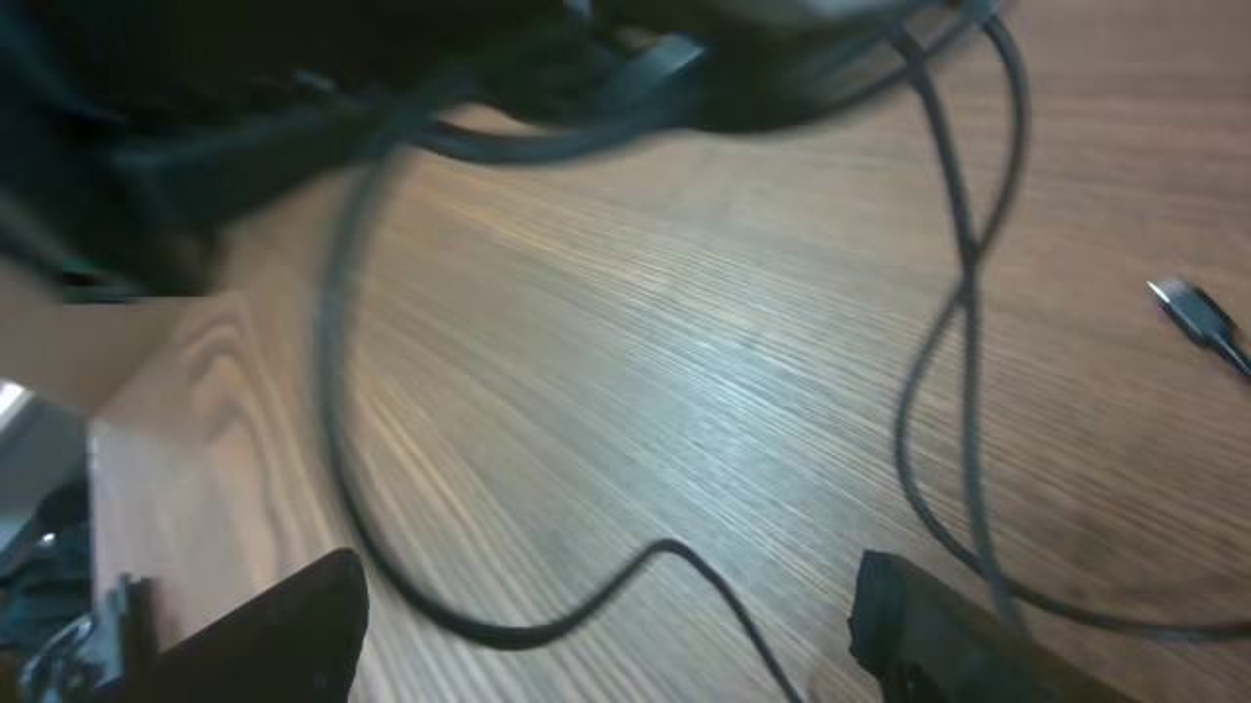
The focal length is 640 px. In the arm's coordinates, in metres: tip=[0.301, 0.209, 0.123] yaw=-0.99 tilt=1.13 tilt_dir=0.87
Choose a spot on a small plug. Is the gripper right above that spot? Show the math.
Small plug: at (1187, 303)
Spot straight below the gripper: (850, 692)
Error right in the image ~ 0.123 m
Error up in the image ~ 0.098 m
Image right, in the arm's axes = (cos(yaw), sin(yaw)) = (cos(-0.99), sin(-0.99)) = (0.549, -0.836)
Image up, in the arm's axes = (-sin(yaw), cos(yaw)) = (0.836, 0.549)
Move = error right * image right + error up * image up = 0.123 * (0.549, -0.836) + 0.098 * (0.836, 0.549) = (0.149, -0.049) m
New position = tip + move = (0.301, 0.209) + (0.149, -0.049) = (0.450, 0.160) m
Distance to move = sqrt(0.149**2 + (-0.049)**2) = 0.157 m
Lined up (within 0.02 m)? 0.157 >= 0.02, so no
